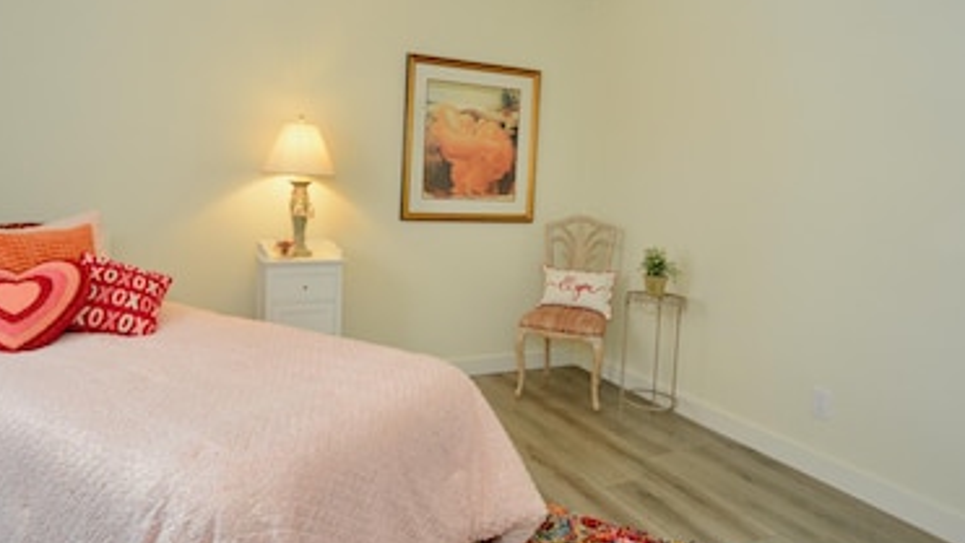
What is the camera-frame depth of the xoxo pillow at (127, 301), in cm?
202.3
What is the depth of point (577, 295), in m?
3.480
